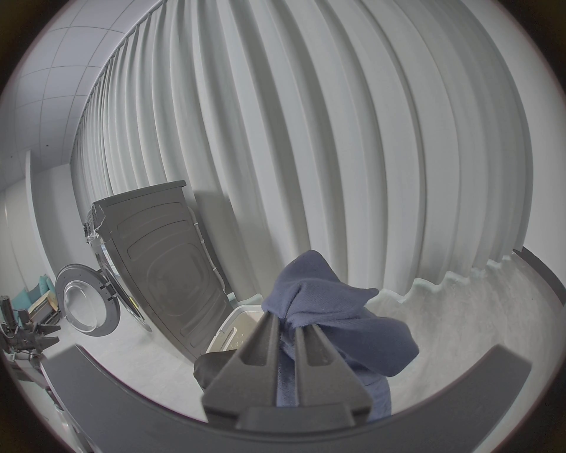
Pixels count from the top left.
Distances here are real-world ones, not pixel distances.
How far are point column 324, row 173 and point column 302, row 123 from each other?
221mm
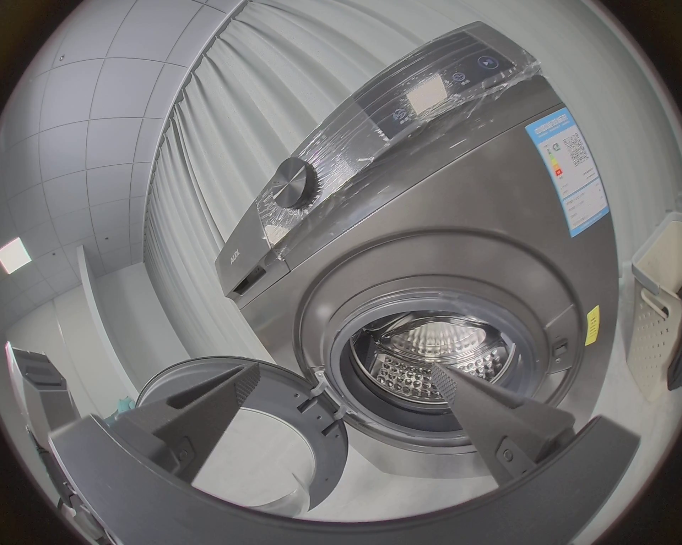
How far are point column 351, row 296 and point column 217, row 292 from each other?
1504mm
